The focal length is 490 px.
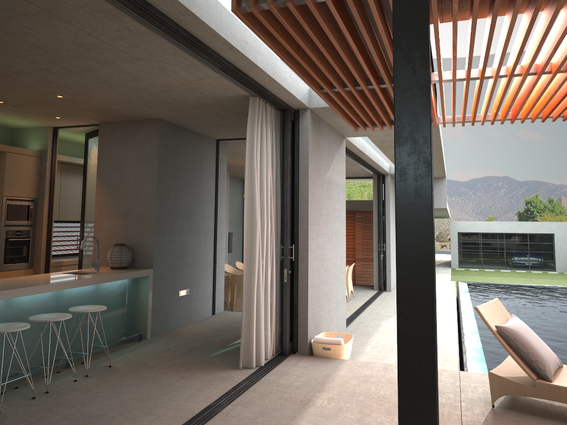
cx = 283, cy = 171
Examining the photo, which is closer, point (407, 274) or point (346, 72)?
point (407, 274)

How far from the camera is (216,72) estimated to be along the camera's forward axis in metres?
4.68

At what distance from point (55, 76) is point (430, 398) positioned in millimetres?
4591

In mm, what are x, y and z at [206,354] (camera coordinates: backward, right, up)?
(-5663, -887, -2125)

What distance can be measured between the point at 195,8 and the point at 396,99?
2.14 metres

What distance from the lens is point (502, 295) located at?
13.0 meters

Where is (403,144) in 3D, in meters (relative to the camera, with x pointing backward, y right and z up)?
(-1.68, 0.41, 0.09)

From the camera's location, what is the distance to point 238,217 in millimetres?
15664

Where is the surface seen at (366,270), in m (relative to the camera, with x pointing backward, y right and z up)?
(-18.09, 3.08, -3.68)

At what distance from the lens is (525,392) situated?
402cm

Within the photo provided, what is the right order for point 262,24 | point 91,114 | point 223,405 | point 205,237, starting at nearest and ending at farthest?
point 262,24 → point 223,405 → point 91,114 → point 205,237

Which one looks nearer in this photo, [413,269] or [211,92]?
[413,269]

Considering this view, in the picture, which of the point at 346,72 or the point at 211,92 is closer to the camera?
the point at 346,72

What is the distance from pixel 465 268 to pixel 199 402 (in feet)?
89.9

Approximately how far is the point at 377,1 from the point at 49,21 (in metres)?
2.33

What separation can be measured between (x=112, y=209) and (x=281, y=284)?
2.66 metres

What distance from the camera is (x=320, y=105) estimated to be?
6.02 metres

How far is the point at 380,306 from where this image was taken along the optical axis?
11.0 m

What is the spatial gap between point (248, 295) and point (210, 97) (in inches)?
88.9

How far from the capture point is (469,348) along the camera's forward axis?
737cm

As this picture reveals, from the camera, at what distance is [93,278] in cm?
545

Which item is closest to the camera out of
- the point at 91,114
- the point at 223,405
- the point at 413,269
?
the point at 413,269

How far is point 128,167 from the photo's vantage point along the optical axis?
6.84 m
